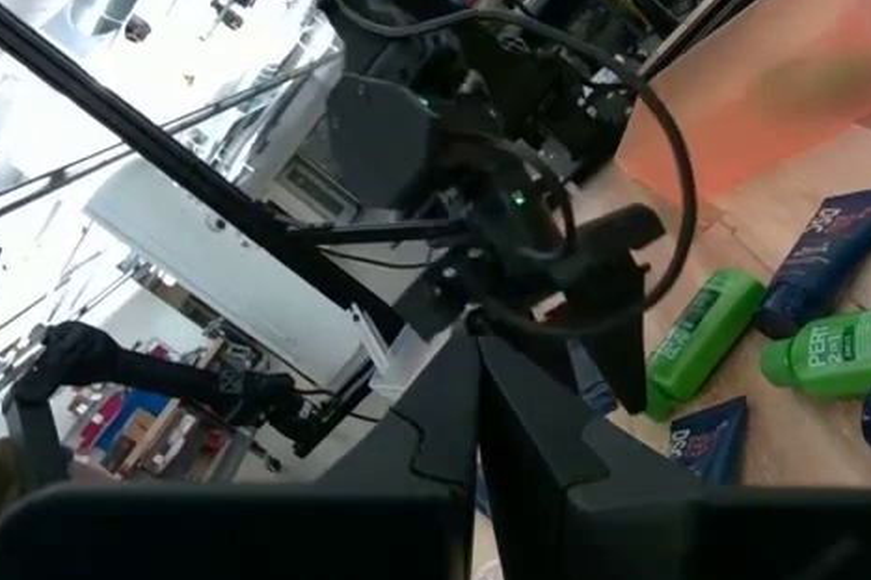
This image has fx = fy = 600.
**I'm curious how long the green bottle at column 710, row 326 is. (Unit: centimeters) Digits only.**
9.7

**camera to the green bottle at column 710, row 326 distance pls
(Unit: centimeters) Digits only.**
33.9

